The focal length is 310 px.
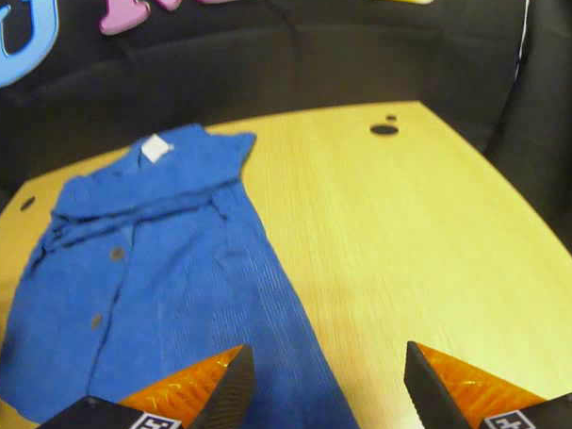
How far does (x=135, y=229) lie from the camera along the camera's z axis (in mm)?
384

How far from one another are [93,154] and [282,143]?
1.626 feet

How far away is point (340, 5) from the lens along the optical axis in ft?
1.400

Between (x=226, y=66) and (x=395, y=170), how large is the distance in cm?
39.4

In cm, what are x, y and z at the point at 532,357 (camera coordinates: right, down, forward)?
(22.8, 15.2, 18.1)

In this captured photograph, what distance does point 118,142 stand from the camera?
0.633 metres

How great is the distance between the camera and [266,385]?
209 millimetres

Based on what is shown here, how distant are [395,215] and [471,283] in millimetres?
134

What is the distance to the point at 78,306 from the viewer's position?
287 millimetres

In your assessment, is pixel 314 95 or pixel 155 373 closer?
pixel 155 373

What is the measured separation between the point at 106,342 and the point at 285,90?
1.920ft

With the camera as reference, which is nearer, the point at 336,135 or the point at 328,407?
the point at 328,407

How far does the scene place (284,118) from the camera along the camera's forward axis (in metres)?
0.619

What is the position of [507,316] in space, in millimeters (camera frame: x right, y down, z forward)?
(216, 113, 223)

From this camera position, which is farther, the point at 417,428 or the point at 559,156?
the point at 559,156

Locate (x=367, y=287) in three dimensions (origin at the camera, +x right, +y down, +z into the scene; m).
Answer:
(0.080, 0.082, 0.284)

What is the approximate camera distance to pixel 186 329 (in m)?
0.256

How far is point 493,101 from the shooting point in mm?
614

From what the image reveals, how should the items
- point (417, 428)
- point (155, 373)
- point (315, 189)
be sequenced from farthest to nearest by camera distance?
point (315, 189), point (155, 373), point (417, 428)

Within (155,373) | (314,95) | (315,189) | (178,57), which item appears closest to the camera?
(155,373)

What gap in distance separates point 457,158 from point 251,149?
35.6 centimetres

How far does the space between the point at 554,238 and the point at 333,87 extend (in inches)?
20.78

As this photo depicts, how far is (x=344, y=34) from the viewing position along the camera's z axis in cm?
48.2
